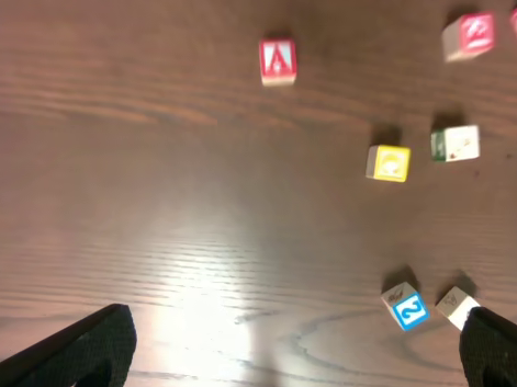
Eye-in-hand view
1. If this image loads line by line from the bottom up, which of the plain pale block at (457,303) or the green-sided block at (453,140) appears on screen first?
the plain pale block
2. In a selfie-style mirrored version of this photo, is the green-sided block at (453,140) on the right side?
no
3. To make the yellow-edged cube at (388,158)'s bounding box enclose the red-bordered cube at (278,54) as well, do you extend it on the left or right side?
left
4. If a pan meant to centre the plain pale block at (457,303) went the right way but far too far, which edge of the view would the plain pale block at (457,303) drift toward, left or right?
left
5. Listing the red-bordered cube at (278,54) and the plain pale block at (457,303) by position from left to right, someone accidentally reversed the order. Which ended up first, the red-bordered cube at (278,54) or the plain pale block at (457,303)?
the plain pale block
6. Moving your eyes downward from the top of the picture, which do you hit first: the red-bordered cube at (278,54) or the green-sided block at (453,140)?
the red-bordered cube
